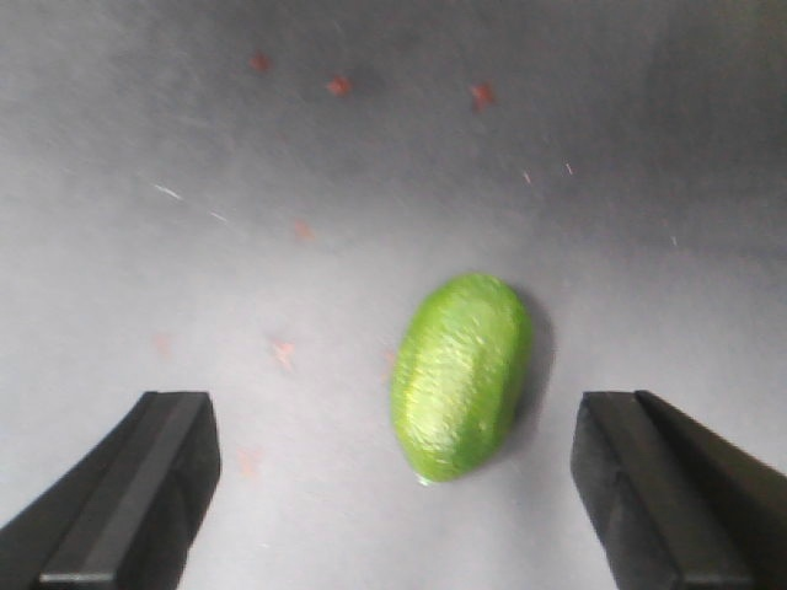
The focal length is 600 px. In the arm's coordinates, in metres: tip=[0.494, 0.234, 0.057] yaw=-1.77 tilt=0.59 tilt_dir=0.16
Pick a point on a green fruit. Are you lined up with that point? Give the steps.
Green fruit: pixel (462, 355)
Going straight down, the gripper lands at: (451, 405)
Offset right in the image ≈ 0.003 m
Offset up in the image ≈ 0.018 m
Image right, in the arm's axes = (cos(yaw), sin(yaw)) = (cos(-1.77), sin(-1.77)) = (-0.198, -0.980)
Image up, in the arm's axes = (-sin(yaw), cos(yaw)) = (0.980, -0.198)
Move = offset right × image right + offset up × image up = 0.003 × (-0.198, -0.980) + 0.018 × (0.980, -0.198) = (0.017, -0.007) m
Goal = tip + move = (0.494, 0.234) + (0.017, -0.007) = (0.511, 0.227) m
Length of the move = √(0.017² + (-0.007)²) = 0.018 m
Lined up (within 0.02 m)? 0.018 < 0.02, so yes
